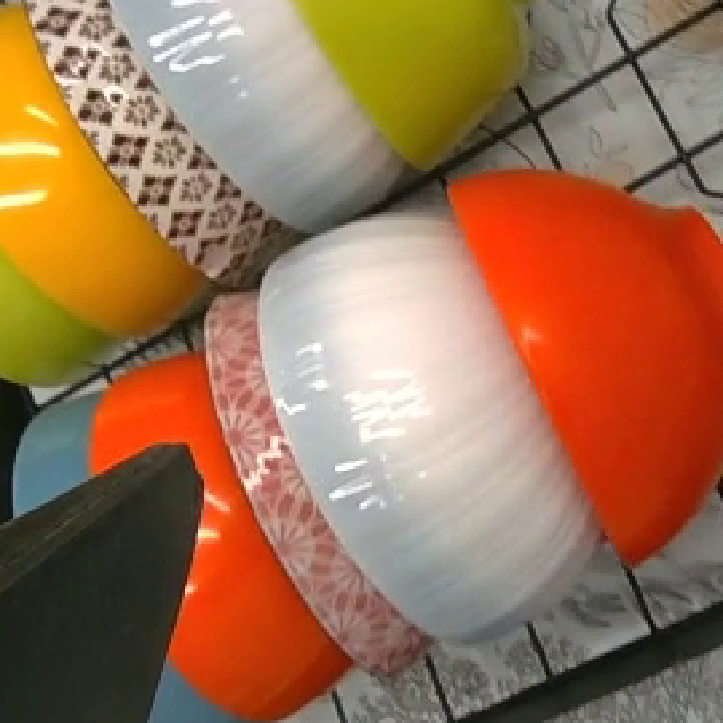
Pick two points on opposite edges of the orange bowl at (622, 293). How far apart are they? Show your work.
Actual size ~ 8.4 cm
Edges: (562, 172), (711, 484)
Apparent size = sqrt((711 - 562)**2 + (484 - 172)**2) = 346 px
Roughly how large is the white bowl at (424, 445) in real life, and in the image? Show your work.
Actual size ~ 10.5 cm
Edges: (326, 237), (510, 626)
Apparent size = sqrt((510 - 326)**2 + (626 - 237)**2) = 430 px
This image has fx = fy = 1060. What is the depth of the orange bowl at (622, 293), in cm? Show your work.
Distance = focal length * actual size / apparent size = 1060 * 8.4 / 346 = 25.7 cm
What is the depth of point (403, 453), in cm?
23.2
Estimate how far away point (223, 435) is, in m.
0.245
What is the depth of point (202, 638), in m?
0.258
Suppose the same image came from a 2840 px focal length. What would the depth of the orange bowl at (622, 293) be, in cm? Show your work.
Distance = focal length * actual size / apparent size = 2840 * 8.4 / 346 = 68.9 cm
